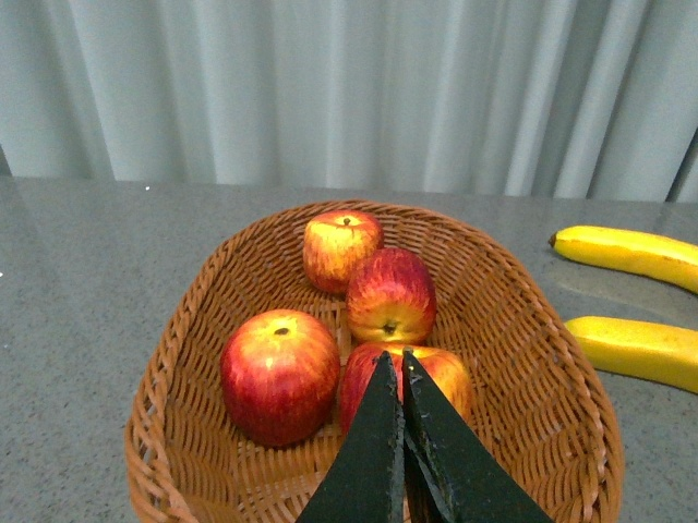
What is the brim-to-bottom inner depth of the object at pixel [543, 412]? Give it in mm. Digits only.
58
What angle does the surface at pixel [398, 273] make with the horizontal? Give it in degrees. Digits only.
9
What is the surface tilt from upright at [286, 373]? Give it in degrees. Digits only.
50
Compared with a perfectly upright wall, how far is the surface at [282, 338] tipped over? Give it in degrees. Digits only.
84
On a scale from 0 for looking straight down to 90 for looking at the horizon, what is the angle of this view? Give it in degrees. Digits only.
60
